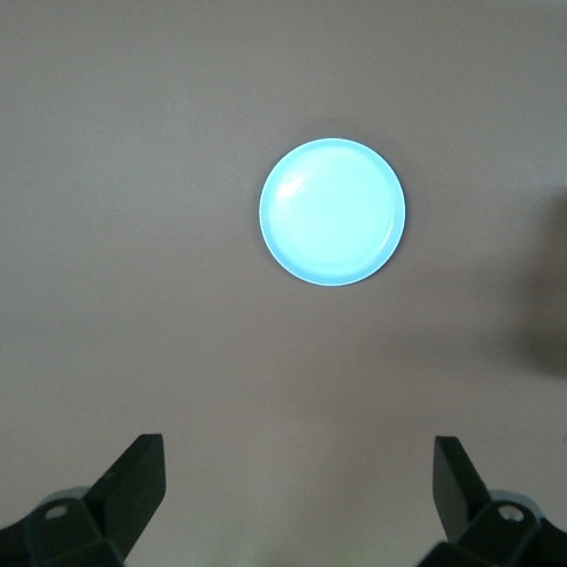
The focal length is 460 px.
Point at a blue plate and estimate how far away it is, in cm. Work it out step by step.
Position in the image: (332, 200)
Edges: (332, 138), (332, 285)
Span in pixels = 285 - 138 = 147 px
Actual span: about 18.5 cm
Distance from the camera = focal length * actual span / span in pixels = 460 * 18.5 / 147 = 57.9 cm
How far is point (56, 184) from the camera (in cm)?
61.2
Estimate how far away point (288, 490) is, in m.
0.67
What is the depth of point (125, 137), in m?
0.60
